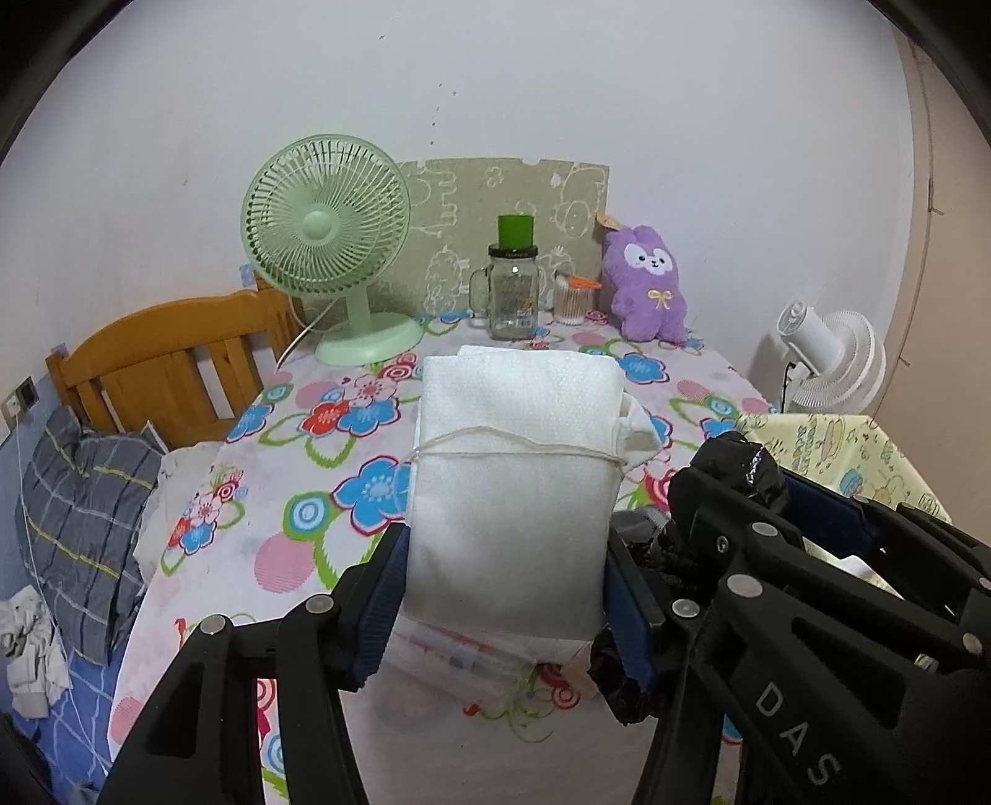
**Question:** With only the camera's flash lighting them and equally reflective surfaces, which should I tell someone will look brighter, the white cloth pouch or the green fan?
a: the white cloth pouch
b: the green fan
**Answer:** a: the white cloth pouch

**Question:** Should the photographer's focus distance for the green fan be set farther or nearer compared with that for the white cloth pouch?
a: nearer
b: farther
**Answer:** b: farther

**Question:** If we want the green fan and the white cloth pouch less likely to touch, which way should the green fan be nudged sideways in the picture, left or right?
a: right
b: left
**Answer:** b: left

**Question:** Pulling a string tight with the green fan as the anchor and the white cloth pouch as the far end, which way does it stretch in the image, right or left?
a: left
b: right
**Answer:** b: right

